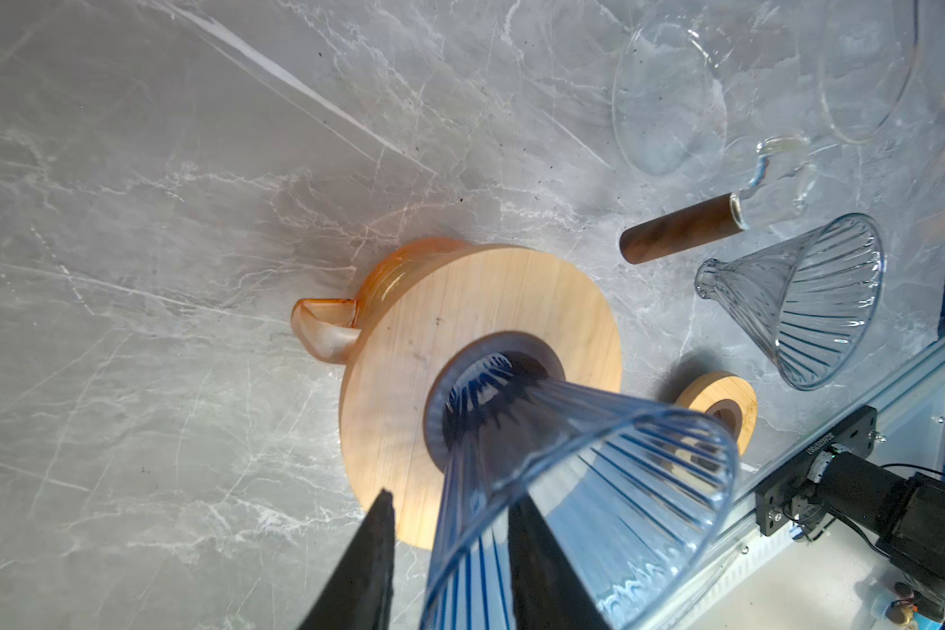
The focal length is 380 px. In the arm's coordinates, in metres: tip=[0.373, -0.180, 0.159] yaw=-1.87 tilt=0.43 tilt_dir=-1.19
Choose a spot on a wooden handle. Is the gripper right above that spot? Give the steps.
Wooden handle: at (701, 224)
Where the gripper would land: (450, 515)
Error right in the image ≈ 0.166 m
Error up in the image ≈ 0.065 m
Image right, in the arm's axes = (cos(yaw), sin(yaw)) = (cos(-1.87), sin(-1.87)) = (-0.295, -0.956)
Image up, in the arm's axes = (-sin(yaw), cos(yaw)) = (0.956, -0.295)
Move = error right × image right + error up × image up = 0.166 × (-0.295, -0.956) + 0.065 × (0.956, -0.295) = (0.013, -0.178) m
Goal = tip + move = (0.373, -0.180) + (0.013, -0.178) = (0.386, -0.358) m
Length of the move = √(0.013² + (-0.178)²) = 0.178 m
Lined up (within 0.02 m)? 0.178 ≥ 0.02, so no
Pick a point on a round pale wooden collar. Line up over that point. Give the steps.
Round pale wooden collar: at (491, 289)
Where the gripper would land: (450, 515)
Error right in the image ≈ 0.030 m
Error up in the image ≈ 0.045 m
Image right, in the arm's axes = (cos(yaw), sin(yaw)) = (cos(-1.87), sin(-1.87)) = (-0.295, -0.956)
Image up, in the arm's axes = (-sin(yaw), cos(yaw)) = (0.956, -0.295)
Move = error right × image right + error up × image up = 0.030 × (-0.295, -0.956) + 0.045 × (0.956, -0.295) = (0.034, -0.042) m
Goal = tip + move = (0.373, -0.180) + (0.034, -0.042) = (0.407, -0.222) m
Length of the move = √(0.034² + (-0.042)²) = 0.054 m
Lined up before moving (within 0.02 m)? 0.054 ≥ 0.02, so no
